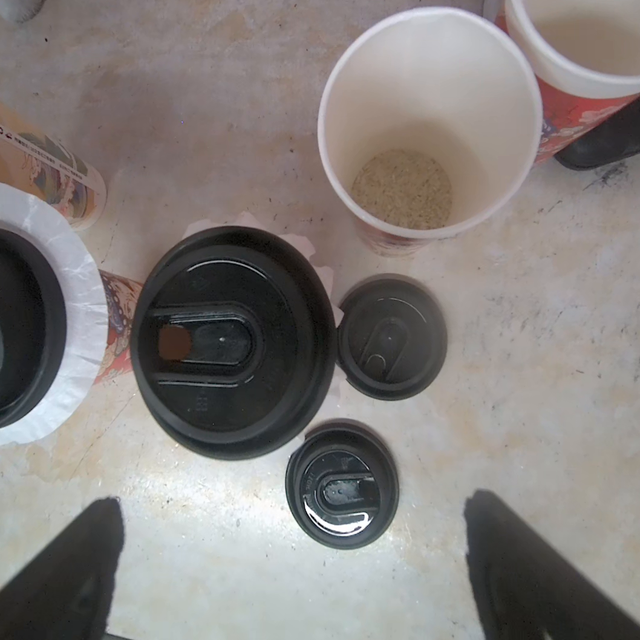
moving the cup right: does that increase its distance from the gripper?
yes
Is the direct distance between the black lid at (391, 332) and the gripper's fingertips at most 50 cm?
yes
To be placed on the cup, does the black lid have to go down or up in the frame?
up
to bring the cup to the black lid, closer to camera or farther from camera?
farther
